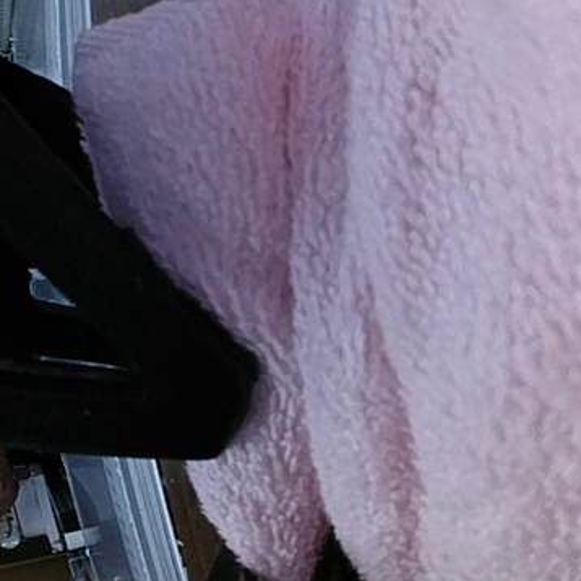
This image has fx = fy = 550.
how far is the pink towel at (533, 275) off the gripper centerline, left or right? Right: 0.9 in
